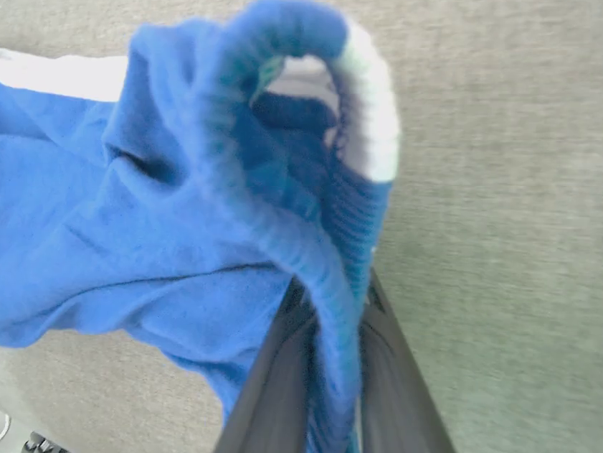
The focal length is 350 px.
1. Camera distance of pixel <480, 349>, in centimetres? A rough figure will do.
The depth is 11 cm.
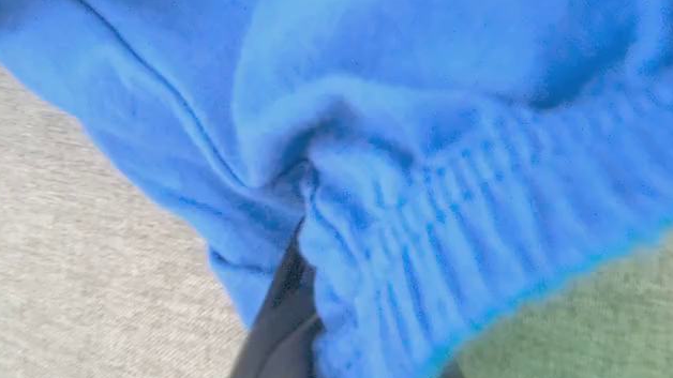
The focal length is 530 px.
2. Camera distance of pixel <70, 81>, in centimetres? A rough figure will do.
The depth is 14 cm.
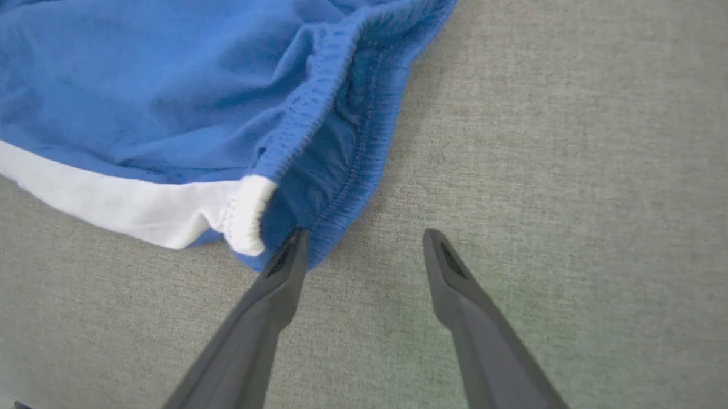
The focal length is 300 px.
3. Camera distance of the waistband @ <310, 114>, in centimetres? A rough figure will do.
The depth is 10 cm.
